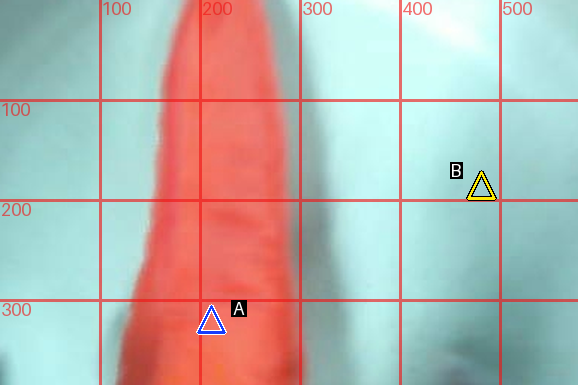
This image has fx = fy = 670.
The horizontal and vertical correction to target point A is 2 millimeters to the left and 14 millimeters up.
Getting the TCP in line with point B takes 58 millimeters to the right and 30 millimeters up.
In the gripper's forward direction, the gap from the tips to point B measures 30 millimeters.
